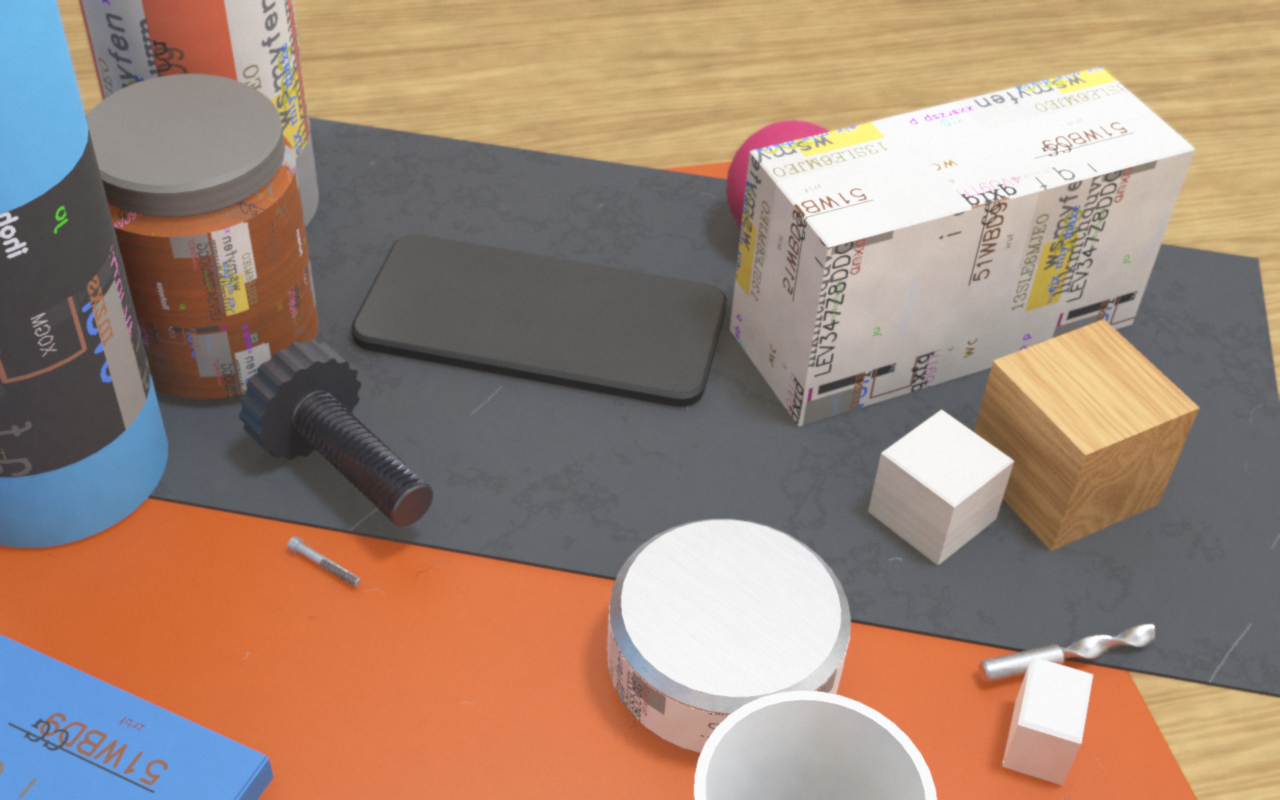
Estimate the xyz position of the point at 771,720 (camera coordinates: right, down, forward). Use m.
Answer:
(0.039, 0.094, 0.456)

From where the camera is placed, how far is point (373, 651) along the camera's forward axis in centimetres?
56.8

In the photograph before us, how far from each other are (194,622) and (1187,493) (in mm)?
397

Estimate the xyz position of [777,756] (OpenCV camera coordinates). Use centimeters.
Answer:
(4.1, 10.7, 46.8)

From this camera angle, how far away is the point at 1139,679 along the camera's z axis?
1362mm

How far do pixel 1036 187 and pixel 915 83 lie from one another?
56.86 inches

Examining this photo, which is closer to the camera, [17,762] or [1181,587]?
[17,762]

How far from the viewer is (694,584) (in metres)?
0.55

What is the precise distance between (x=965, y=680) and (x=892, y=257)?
16.4 centimetres

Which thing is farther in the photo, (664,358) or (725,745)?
(664,358)

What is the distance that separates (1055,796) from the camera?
0.54 metres

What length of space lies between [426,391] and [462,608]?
0.12 m

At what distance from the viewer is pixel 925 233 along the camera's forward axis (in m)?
0.60

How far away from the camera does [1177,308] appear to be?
0.72 meters

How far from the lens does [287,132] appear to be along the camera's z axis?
692mm

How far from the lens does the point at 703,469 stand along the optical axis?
636mm

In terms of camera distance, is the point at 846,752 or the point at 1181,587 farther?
the point at 1181,587

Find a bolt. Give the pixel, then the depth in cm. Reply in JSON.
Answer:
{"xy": [322, 561], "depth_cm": 59.1}
